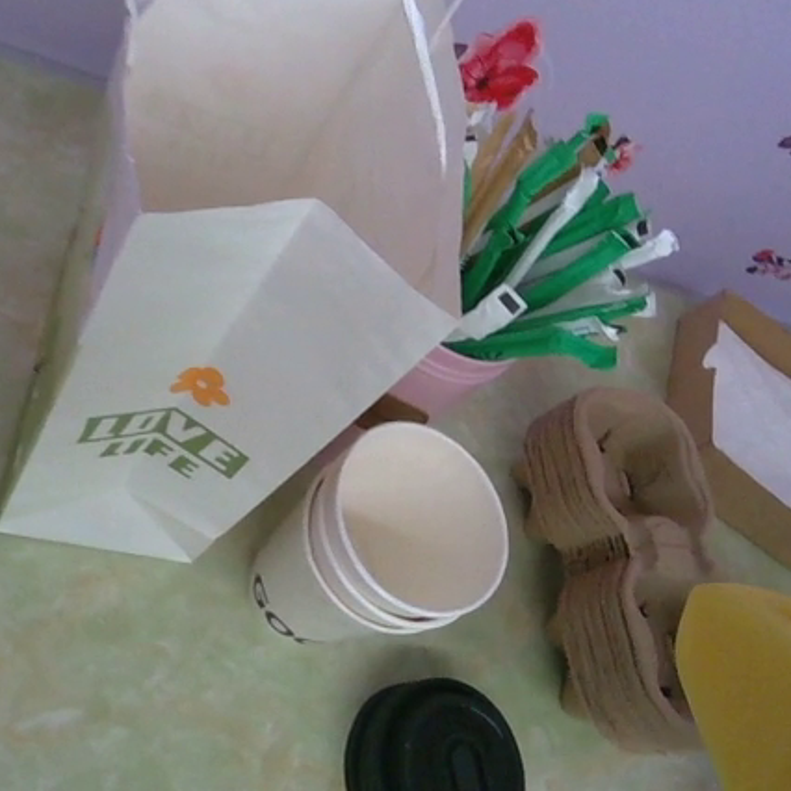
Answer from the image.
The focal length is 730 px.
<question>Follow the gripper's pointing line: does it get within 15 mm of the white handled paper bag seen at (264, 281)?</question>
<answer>No.</answer>
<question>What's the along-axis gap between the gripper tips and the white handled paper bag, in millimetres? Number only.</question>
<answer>146</answer>
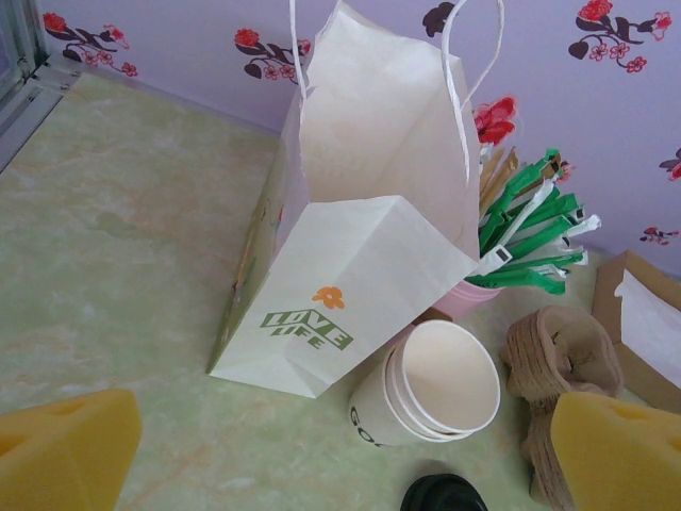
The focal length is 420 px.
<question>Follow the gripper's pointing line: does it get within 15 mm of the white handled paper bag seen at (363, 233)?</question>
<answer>No.</answer>
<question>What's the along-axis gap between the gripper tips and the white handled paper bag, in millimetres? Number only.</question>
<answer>145</answer>
